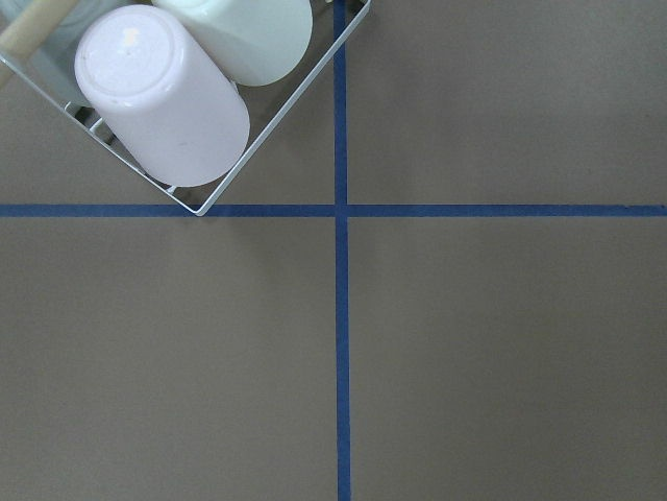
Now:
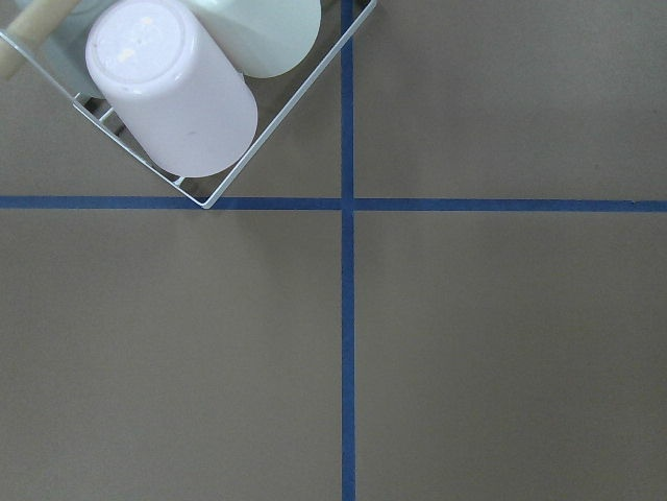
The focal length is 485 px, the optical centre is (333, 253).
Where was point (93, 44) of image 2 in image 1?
[82, 56]
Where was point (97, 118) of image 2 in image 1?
[88, 128]
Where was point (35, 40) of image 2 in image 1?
[23, 53]
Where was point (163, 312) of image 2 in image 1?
[156, 320]
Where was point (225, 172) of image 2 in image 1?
[217, 181]
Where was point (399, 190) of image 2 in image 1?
[393, 196]
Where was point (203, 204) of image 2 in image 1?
[196, 211]
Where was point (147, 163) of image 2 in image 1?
[139, 171]
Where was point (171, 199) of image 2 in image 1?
[164, 207]
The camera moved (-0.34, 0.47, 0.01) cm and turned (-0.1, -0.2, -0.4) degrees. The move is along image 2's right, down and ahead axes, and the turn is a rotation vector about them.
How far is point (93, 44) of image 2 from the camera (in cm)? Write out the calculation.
In image 1: (82, 56)
Lens distortion: small
With the camera's turn undone = (82, 56) rotated by (0.1, 0.2, 0.4) degrees = (85, 54)
Shift in y = 54 − 44 = 10 px
Pixels from centre = 54 − 253 = -199 px
Depth = (focal length × move down − pixels from centre × move ahead) ÷ shift = (485 × 0.47 − (-199) × 0.01) ÷ 10 = (227.95 − (-1.99)) ÷ 10 = 229.94 ÷ 10 = 23.0 cm
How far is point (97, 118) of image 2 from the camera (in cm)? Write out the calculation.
In image 1: (88, 128)
Lens distortion: small
With the camera's turn undone = (88, 128) rotated by (0.1, 0.2, 0.4) degrees = (91, 126)
Shift in y = 126 − 118 = 8 px, too small to triangulate
Depth ≈ 38.6 cm
